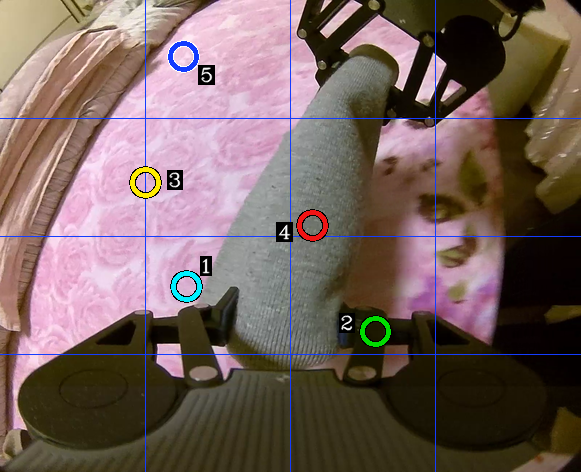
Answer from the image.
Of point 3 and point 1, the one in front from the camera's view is point 1.
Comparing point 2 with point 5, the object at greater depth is point 5.
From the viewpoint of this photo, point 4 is 0.114m away.
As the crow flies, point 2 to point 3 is 0.425m.
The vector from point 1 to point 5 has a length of 0.580m.
